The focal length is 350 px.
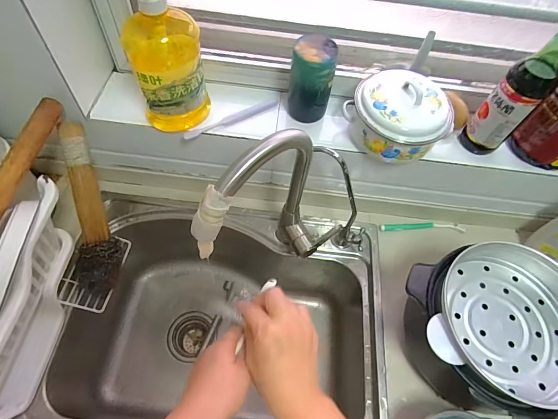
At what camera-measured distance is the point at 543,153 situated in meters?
0.609

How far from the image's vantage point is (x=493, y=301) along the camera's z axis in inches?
22.36

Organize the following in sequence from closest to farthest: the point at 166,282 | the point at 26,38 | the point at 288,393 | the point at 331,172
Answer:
the point at 288,393 → the point at 26,38 → the point at 331,172 → the point at 166,282

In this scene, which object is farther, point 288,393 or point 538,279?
point 538,279

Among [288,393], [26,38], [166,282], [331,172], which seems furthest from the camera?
[166,282]

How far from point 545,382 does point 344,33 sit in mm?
639

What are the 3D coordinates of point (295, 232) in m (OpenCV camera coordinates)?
(0.030, 0.041, 0.634)

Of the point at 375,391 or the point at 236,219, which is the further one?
the point at 236,219

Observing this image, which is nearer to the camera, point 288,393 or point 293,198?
point 288,393

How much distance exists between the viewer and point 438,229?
0.761m

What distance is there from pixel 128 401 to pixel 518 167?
2.905 feet

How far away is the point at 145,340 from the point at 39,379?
0.257 metres

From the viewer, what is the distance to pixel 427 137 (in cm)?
56.1

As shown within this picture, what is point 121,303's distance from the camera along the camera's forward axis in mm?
790

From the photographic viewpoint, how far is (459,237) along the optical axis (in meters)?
0.768

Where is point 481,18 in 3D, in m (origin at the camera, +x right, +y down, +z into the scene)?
(0.316, -0.297, 0.544)

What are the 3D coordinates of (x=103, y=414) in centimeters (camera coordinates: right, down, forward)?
(-34.6, 40.5, 69.1)

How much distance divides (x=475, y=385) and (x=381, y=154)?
361mm

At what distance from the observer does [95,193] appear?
61.9cm

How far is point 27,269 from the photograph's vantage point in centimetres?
47.6

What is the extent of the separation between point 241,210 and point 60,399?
47.2 centimetres

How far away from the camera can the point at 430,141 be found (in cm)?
56.6

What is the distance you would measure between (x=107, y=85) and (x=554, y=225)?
89.6cm
